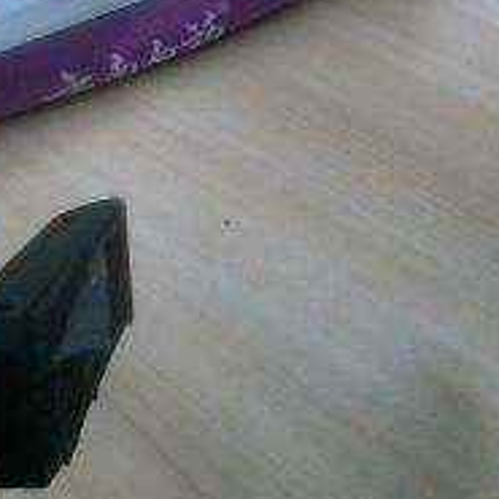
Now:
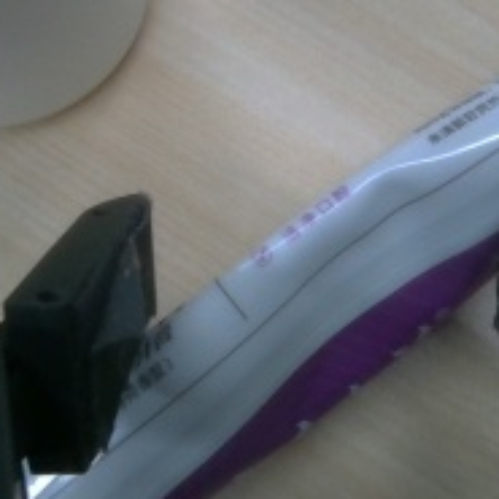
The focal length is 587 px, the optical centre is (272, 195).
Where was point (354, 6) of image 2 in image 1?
out of view
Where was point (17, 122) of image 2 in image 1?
out of view
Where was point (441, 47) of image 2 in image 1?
out of view
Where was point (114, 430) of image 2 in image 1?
on the gripper
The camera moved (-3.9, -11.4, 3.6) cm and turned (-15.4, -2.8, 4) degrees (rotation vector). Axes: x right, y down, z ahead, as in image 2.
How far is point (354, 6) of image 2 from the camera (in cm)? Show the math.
In image 1: out of view, so can't triangulate
Estimated depth ≈ 14.5 cm
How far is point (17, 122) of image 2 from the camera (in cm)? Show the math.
In image 1: out of view, so can't triangulate
Estimated depth ≈ 14.0 cm
